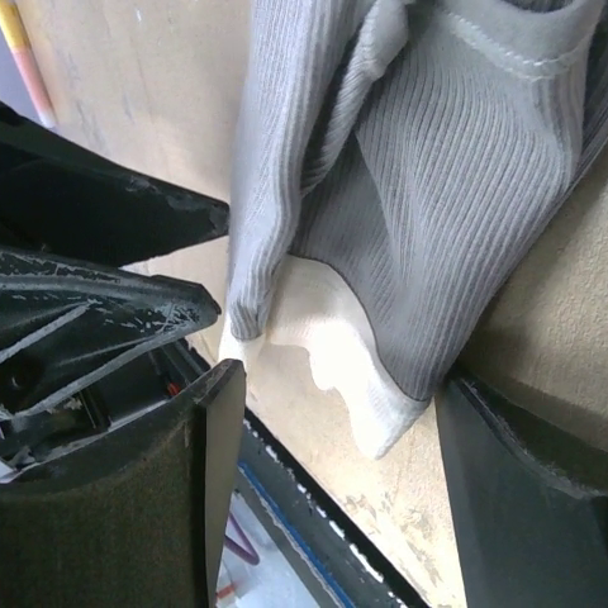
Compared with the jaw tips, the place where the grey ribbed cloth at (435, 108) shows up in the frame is higher.
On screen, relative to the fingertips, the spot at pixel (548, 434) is lower.
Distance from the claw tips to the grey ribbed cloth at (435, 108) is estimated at 0.074 metres.
